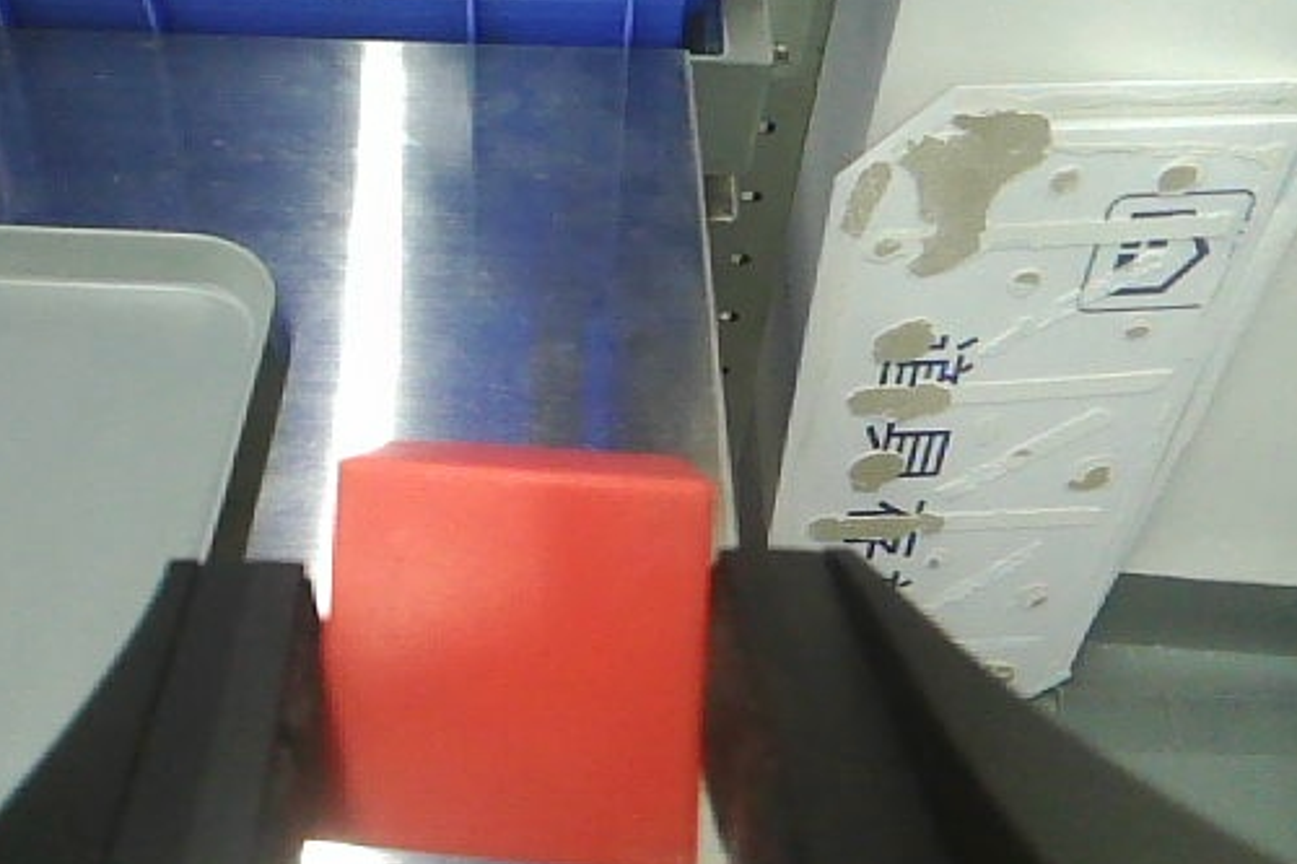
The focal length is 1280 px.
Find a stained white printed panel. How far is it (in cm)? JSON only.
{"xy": [1031, 390], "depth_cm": 95.2}
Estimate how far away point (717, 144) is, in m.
0.581
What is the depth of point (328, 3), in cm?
54.9
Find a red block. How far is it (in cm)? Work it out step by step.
Pixel: (514, 598)
Endpoints: (321, 644), (704, 669)
Span in the image = sqrt((704 - 321)**2 + (669 - 644)**2) = 384 px
Physical span ~ 3.2 cm
Distance from the camera = focal length * physical span / span in the image = 1280 * 3.2 / 384 = 10.7 cm
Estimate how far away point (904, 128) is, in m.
0.800
